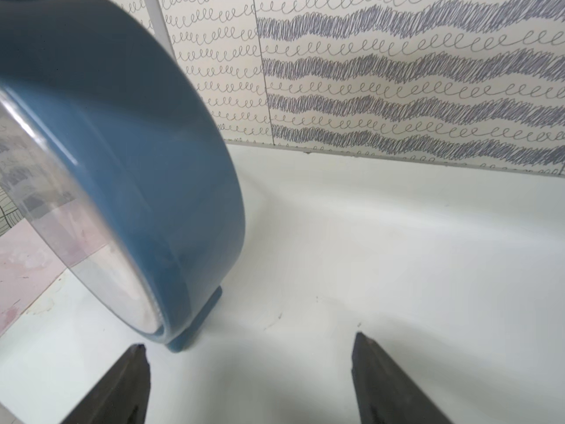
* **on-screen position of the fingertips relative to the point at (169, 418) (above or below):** above
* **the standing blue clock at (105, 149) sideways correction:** left 3.4 centimeters
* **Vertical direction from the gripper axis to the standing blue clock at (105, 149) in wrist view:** up
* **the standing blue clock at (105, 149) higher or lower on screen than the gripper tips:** higher
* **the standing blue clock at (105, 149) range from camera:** 6.8 centimeters
